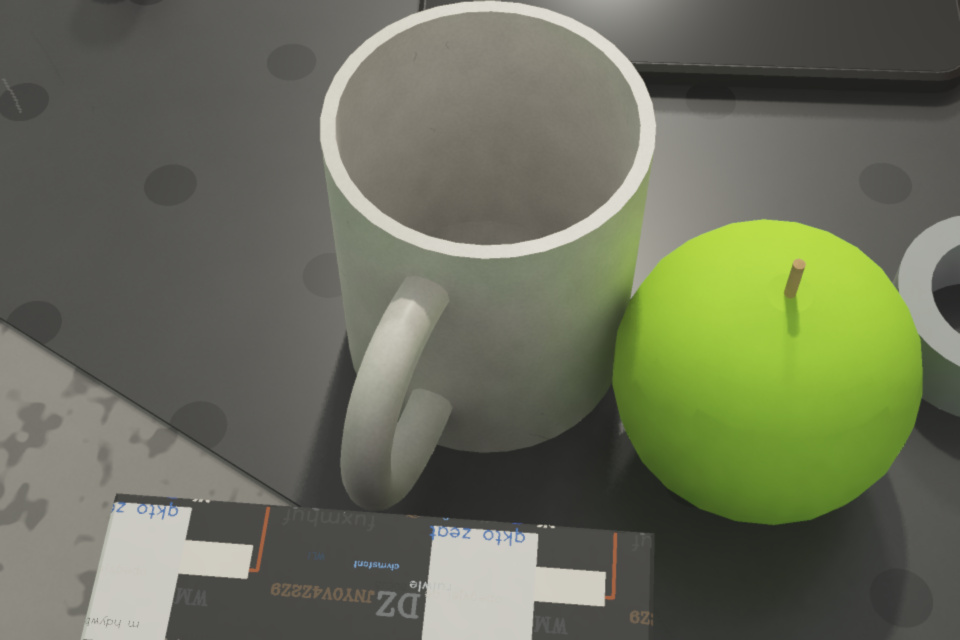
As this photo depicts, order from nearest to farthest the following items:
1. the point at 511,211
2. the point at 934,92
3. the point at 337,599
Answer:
1. the point at 337,599
2. the point at 511,211
3. the point at 934,92

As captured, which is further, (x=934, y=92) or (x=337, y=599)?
(x=934, y=92)

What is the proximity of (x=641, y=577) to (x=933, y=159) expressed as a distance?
0.185 m

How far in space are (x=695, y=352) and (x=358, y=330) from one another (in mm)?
78

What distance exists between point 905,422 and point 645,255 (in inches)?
3.66

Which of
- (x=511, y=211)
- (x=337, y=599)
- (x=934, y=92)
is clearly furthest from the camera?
(x=934, y=92)

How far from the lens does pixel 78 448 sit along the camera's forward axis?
342 millimetres

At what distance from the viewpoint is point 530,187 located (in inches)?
14.07

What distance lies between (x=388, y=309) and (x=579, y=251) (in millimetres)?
38

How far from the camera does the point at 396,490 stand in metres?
0.298

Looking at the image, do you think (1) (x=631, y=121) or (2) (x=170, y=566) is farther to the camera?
(1) (x=631, y=121)

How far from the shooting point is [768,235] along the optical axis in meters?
0.304

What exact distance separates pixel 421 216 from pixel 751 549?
11.3 cm

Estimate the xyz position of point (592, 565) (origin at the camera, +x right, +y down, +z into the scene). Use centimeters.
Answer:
(2.0, 4.3, 25.6)

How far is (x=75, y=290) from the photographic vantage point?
36.5 centimetres

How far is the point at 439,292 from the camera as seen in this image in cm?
28.5

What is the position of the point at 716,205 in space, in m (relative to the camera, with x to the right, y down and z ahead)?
(0.061, -0.030, 0.380)

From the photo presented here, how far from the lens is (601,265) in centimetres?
29.3

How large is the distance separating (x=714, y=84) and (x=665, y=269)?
10.9cm

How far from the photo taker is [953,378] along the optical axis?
336 mm

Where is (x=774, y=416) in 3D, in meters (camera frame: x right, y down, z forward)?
(0.058, 0.019, 0.286)

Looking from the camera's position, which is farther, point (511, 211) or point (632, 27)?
point (632, 27)

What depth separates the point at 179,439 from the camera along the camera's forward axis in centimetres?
34.4
